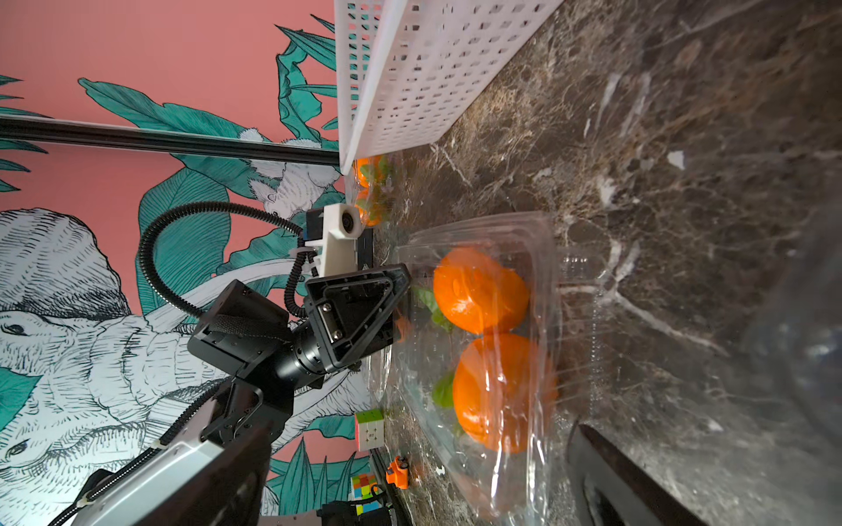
Input: Distance the end effector must still advance to draw even with the white perforated basket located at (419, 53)? Report lengths in mm. Leave out the unit.
Output: 132
Input: Is the orange located at (480, 293) to your left, gripper-wise? Return a boolean.
Output: False
Input: Would the gripper still be short of the orange located at (480, 293) after advancing 66 mm in the direction it points? Return a boolean.
Output: True
